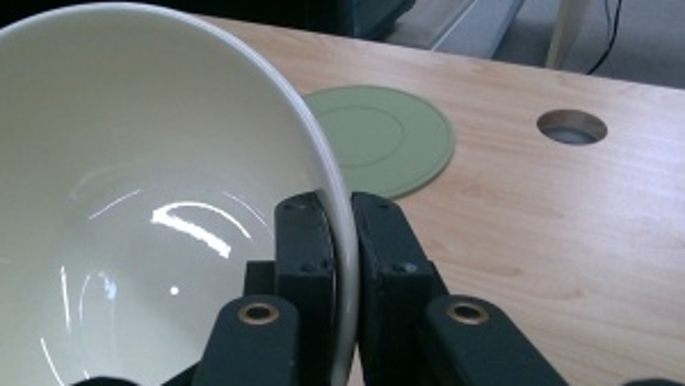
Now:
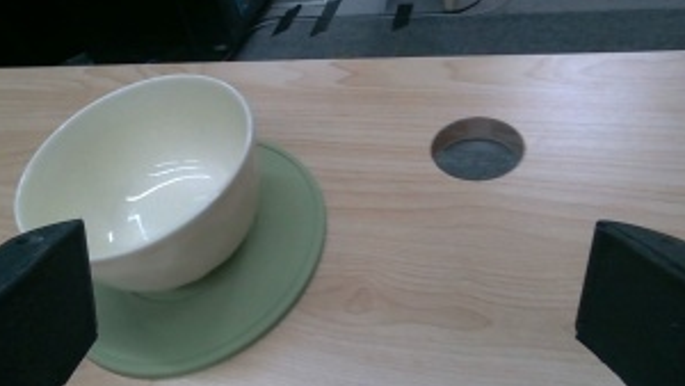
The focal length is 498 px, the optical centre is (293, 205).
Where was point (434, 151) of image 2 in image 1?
[539, 125]
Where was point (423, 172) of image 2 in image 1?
[529, 133]
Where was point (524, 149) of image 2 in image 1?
[606, 133]
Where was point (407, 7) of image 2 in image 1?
hidden
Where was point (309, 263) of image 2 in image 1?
[440, 164]
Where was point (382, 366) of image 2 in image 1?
[483, 225]
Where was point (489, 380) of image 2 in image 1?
[556, 244]
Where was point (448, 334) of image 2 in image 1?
[532, 218]
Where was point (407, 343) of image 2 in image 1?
[502, 217]
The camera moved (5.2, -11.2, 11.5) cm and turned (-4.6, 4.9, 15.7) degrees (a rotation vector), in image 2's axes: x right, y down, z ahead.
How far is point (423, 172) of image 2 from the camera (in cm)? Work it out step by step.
Same point in image 1: (529, 133)
Lens distortion: small
With the camera's turn undone = (529, 133) rotated by (4.6, -4.9, -15.7) degrees = (450, 40)
Parallax in y = 40 − 172 = -132 px
Pixels from centre = 40 − 205 = -165 px
Depth = (focal length × move down − pixels from centre × move ahead) / parallax = (498 × (-11.2) − (-165) × 11.5) / (-132) = (-5577.6 − (-1897.5)) / (-132) = -3680.1 / (-132) = 27.9 cm
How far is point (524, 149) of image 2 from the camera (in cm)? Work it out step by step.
Same point in image 1: (606, 133)
Lens distortion: small
With the camera's turn undone = (606, 133) rotated by (4.6, -4.9, -15.7) degrees = (521, 22)
Parallax in y = 22 − 149 = -127 px
Pixels from centre = 22 − 205 = -183 px
Depth = (focal length × move down − pixels from centre × move ahead) / parallax = (498 × (-11.2) − (-183) × 11.5) / (-127) = (-5577.6 − (-2104.5)) / (-127) = -3473.1 / (-127) = 27.3 cm
